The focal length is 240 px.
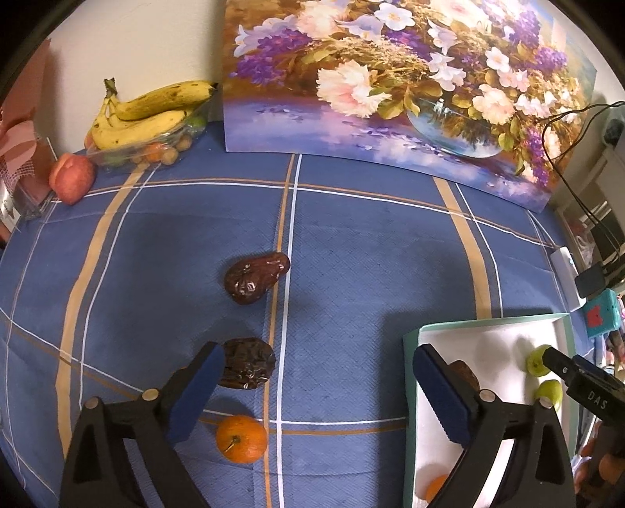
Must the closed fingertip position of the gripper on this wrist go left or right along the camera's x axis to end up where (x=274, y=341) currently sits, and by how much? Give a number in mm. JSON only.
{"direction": "left", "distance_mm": 32}

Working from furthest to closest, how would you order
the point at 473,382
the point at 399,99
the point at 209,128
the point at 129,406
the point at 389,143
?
1. the point at 209,128
2. the point at 389,143
3. the point at 399,99
4. the point at 473,382
5. the point at 129,406

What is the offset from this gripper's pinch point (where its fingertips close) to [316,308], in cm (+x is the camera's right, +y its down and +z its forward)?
(0.0, -0.7, 6.4)

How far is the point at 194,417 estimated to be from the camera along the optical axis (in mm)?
72

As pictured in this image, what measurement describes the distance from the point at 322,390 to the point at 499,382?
187mm

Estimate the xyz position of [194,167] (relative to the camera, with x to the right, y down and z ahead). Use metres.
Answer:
(-0.156, -0.138, 0.257)

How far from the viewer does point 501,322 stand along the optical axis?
0.186 metres

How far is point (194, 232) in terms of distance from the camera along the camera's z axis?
0.697 feet

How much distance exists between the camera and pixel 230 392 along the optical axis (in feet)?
0.517

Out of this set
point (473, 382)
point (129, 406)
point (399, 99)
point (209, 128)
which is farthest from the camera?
point (209, 128)

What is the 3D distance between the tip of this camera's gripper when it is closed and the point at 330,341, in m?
0.058

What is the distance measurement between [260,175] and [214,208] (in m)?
0.069

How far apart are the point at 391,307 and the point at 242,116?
0.901 feet

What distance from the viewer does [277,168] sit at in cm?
26.4

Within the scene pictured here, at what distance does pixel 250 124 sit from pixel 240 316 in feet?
0.753

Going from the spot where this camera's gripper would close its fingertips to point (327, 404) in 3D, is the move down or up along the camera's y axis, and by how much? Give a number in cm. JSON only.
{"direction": "down", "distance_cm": 6.3}

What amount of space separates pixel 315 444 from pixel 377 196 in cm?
25.5

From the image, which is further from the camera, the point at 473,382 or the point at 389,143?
the point at 389,143

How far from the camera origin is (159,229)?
0.209m

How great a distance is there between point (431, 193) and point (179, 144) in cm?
34.7

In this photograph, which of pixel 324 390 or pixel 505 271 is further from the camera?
pixel 505 271

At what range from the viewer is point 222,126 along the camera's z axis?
309 mm

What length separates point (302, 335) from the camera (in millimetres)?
184

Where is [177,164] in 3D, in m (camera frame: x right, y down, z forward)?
(-0.187, -0.148, 0.258)

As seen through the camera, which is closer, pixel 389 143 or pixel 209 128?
pixel 389 143

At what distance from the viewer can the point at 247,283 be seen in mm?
171

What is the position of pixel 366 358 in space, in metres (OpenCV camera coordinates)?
(0.040, 0.067, 0.181)
